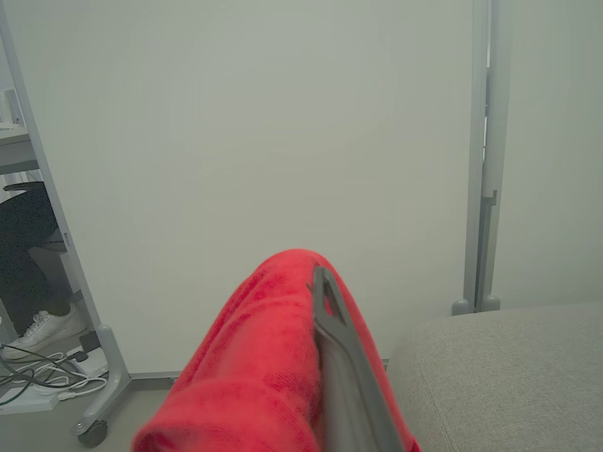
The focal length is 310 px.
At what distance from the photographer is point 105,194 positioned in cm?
71.3

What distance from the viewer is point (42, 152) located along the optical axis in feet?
2.26

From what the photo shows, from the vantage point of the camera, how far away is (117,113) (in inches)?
25.93

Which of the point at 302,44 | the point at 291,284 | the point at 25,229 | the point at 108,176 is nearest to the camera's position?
the point at 291,284

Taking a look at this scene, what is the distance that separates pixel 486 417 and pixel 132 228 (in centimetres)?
75.0

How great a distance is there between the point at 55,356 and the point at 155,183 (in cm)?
90.3

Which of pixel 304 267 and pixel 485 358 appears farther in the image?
pixel 485 358

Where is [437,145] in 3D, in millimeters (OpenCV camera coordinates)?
(291, -173, 658)

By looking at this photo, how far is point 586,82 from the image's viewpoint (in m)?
0.60

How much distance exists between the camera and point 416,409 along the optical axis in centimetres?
35.9

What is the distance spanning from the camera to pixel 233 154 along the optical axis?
67.6 centimetres

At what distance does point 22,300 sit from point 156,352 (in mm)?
728

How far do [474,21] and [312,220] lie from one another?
51.5 cm

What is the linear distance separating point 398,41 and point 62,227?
863mm

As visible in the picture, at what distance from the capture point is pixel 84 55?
24.69 inches

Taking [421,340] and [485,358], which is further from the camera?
[421,340]

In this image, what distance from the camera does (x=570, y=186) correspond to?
664 mm

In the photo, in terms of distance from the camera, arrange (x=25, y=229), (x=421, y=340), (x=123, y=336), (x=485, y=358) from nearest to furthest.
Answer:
1. (x=485, y=358)
2. (x=421, y=340)
3. (x=123, y=336)
4. (x=25, y=229)

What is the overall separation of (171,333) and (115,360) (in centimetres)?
18.3

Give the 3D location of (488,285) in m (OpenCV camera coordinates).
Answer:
(0.450, 0.145, 0.739)

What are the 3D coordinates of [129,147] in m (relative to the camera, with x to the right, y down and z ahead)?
(-0.379, -0.174, 0.679)

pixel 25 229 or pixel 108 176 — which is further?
pixel 25 229

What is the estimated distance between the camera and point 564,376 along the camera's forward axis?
0.32 metres
